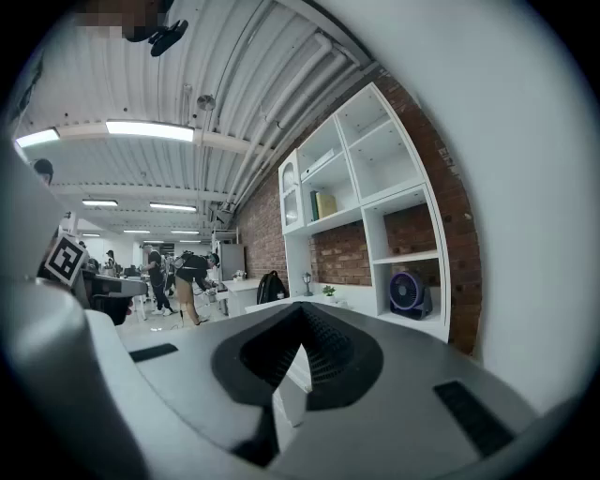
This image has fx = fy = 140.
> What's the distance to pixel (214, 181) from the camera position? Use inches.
approximately 117.4in
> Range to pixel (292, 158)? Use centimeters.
approximately 109.4cm
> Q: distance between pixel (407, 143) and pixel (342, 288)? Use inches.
approximately 36.6in
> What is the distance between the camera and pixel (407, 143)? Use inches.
approximately 17.0in
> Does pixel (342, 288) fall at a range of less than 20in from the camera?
no
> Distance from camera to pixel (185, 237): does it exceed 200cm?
yes
